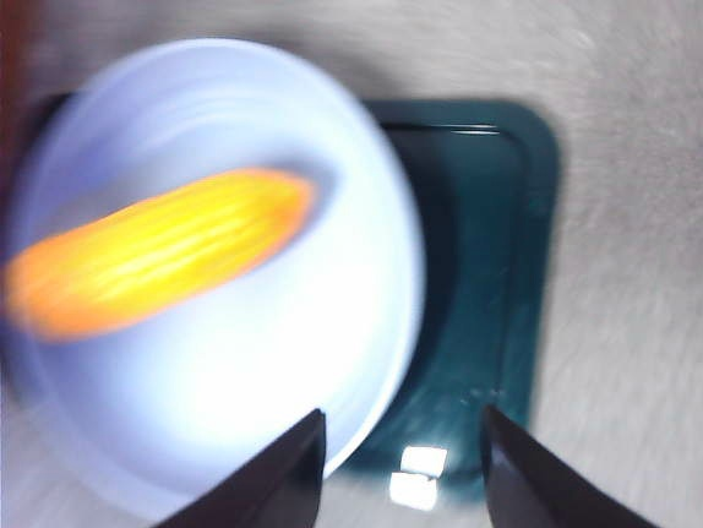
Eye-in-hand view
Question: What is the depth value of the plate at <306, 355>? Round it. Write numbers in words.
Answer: Twenty-four centimetres

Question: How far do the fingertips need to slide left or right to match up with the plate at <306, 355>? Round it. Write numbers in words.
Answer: Left by four centimetres

